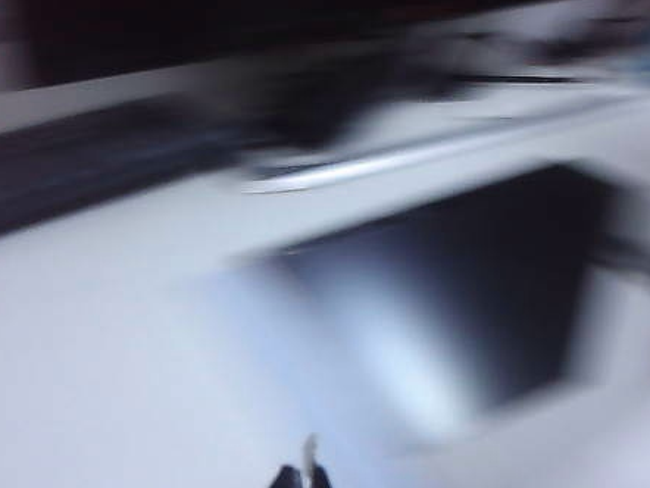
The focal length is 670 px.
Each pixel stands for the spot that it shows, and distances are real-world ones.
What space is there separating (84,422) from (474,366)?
15.6cm

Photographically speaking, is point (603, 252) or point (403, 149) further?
point (403, 149)

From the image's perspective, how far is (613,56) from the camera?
2.346 feet

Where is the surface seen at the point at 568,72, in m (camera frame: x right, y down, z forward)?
(0.234, -0.165, 0.625)

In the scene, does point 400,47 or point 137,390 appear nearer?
point 137,390

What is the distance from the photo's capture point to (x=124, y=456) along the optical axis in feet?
0.828

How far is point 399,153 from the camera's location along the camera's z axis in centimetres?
47.0

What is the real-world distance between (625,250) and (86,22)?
32.7 centimetres

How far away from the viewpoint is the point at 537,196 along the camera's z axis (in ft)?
1.336

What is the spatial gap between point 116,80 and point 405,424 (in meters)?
0.420

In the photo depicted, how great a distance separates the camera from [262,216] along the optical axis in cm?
41.0

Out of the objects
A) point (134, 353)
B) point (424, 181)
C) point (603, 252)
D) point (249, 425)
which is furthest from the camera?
point (424, 181)

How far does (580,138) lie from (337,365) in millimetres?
301

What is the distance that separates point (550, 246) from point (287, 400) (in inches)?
6.81

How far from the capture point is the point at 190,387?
282mm

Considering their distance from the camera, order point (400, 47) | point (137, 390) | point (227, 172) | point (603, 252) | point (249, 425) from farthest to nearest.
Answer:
point (400, 47)
point (227, 172)
point (603, 252)
point (137, 390)
point (249, 425)

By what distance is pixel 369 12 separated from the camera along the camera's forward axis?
0.460 m

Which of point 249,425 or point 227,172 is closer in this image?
point 249,425

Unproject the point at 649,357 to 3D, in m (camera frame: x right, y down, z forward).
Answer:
(0.136, 0.048, 0.273)

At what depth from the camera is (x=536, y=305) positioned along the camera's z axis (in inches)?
12.20

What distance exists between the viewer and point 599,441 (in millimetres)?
237

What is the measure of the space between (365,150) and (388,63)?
124 millimetres

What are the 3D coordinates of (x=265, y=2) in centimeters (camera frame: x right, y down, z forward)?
(-3.8, -15.5, 42.7)
